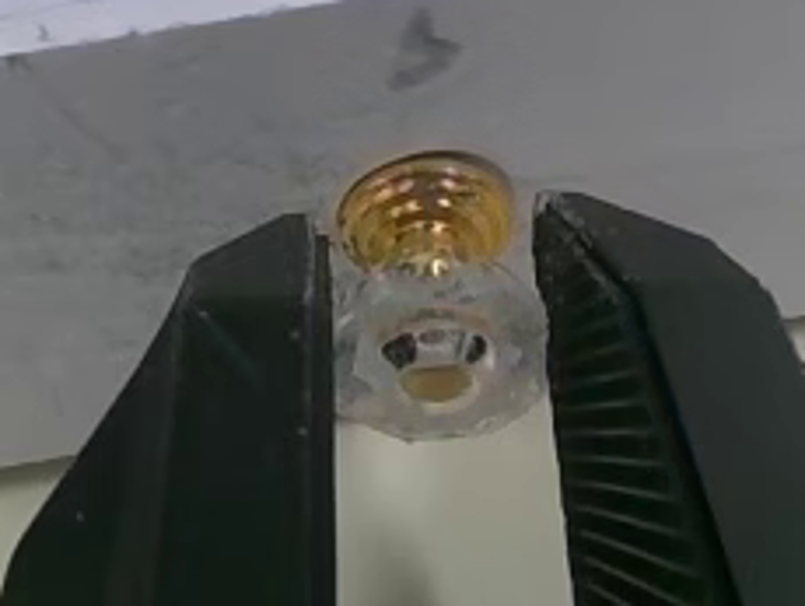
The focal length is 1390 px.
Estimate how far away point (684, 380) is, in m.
0.07
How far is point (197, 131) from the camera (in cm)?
9.6
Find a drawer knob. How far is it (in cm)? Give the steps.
Position in the image: (432, 306)
Edges: (433, 152), (442, 439)
Size in the image = sqrt((442 - 433)**2 + (439 - 152)**2) = 287 px
True size ~ 2.2 cm
Distance from the camera = focal length * true size / size in the image = 1390 * 2.2 / 287 = 10.7 cm
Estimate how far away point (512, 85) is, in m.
0.10
